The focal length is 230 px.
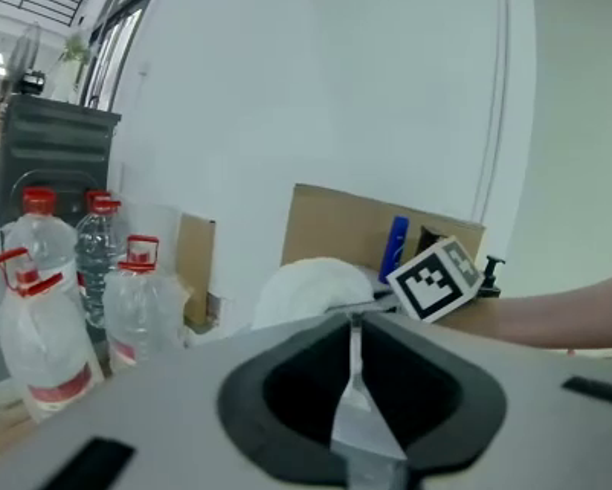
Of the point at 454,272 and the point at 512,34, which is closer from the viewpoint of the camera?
the point at 454,272

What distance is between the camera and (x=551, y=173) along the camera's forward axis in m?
0.498

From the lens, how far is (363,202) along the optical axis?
0.658 meters

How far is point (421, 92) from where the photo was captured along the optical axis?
1.744 ft

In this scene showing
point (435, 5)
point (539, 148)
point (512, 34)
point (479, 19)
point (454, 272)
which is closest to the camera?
point (454, 272)

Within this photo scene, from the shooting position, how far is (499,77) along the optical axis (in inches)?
16.13

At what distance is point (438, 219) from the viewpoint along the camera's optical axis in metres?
0.567

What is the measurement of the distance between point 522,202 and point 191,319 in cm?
145.4

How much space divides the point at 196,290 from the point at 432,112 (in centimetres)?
116.3

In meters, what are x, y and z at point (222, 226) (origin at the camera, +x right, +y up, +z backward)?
(-0.349, 0.069, -0.958)

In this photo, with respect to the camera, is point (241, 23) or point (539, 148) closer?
point (539, 148)

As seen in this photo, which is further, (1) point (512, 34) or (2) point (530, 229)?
(2) point (530, 229)

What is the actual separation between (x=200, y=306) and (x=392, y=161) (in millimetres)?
998

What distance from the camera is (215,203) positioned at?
954 millimetres

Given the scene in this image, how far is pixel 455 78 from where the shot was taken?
47.6 cm

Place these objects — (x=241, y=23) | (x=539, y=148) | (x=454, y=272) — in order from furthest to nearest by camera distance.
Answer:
(x=241, y=23) → (x=539, y=148) → (x=454, y=272)

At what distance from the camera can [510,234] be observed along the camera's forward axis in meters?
0.492

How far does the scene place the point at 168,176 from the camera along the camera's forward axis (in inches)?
42.48

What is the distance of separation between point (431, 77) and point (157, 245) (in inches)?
41.08

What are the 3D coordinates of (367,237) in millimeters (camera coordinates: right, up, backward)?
(181, 20, -672)

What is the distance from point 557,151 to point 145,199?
6.386 feet

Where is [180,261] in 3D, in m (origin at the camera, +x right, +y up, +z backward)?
(-0.571, -0.089, -1.038)

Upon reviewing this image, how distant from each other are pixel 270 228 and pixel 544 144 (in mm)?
1052
